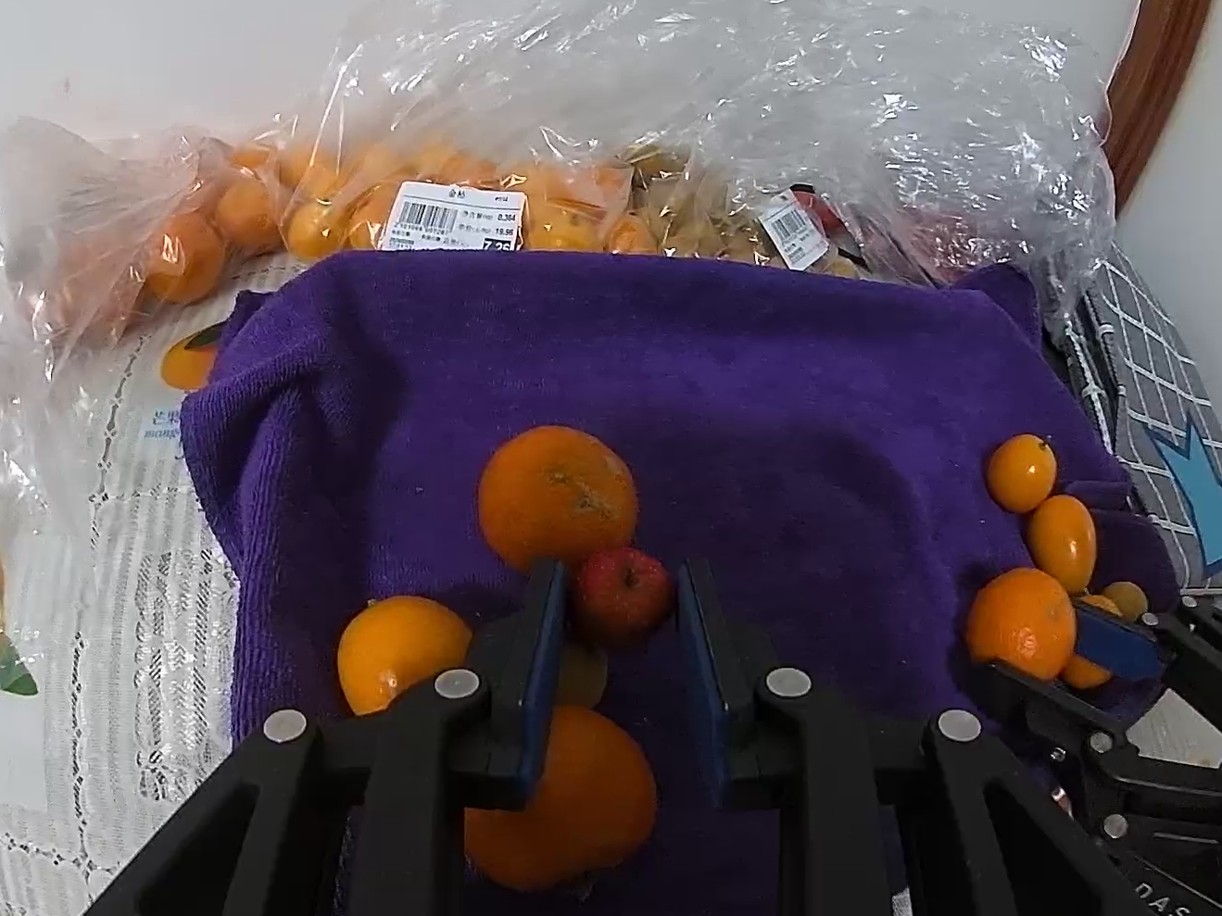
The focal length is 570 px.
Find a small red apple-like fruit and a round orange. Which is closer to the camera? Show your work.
Small red apple-like fruit: at (621, 596), depth ≈ 10.9 cm
Round orange: at (554, 488), depth ≈ 13.6 cm
Compare the depths: 10.9 < 13.6
Answer: small red apple-like fruit
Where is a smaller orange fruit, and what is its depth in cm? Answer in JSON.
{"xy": [1058, 530], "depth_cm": 17.8}
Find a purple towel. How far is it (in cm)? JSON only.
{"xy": [806, 433], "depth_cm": 20.9}
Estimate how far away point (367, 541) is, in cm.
14.7
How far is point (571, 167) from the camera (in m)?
0.23
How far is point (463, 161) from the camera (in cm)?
22.5
